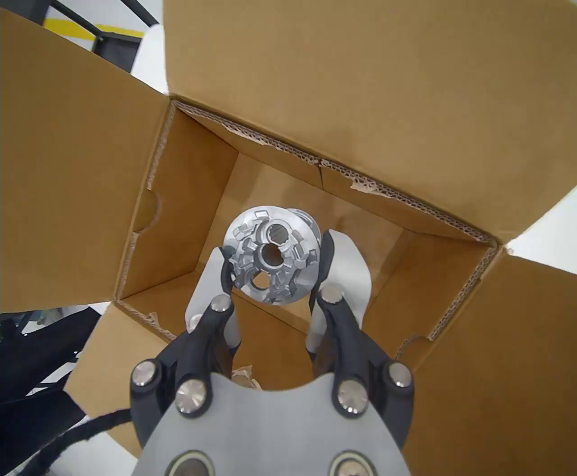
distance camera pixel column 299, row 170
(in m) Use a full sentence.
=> Relative to the camera, pixel column 299, row 170 sits at a depth of 0.245 m.
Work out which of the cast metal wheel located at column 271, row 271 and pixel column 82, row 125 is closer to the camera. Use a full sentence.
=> Looking at the cast metal wheel located at column 271, row 271 and pixel column 82, row 125, the camera sits closer to the cast metal wheel located at column 271, row 271.
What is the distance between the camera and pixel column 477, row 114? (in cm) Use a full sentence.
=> The distance from the camera to pixel column 477, row 114 is 11.5 cm.
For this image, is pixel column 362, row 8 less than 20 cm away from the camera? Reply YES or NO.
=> YES
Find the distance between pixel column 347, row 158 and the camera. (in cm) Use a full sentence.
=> Seen from the camera, pixel column 347, row 158 lies at a depth of 16.4 cm.
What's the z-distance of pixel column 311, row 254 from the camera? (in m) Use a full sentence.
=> From where the picture was taken, pixel column 311, row 254 is about 0.111 m away.
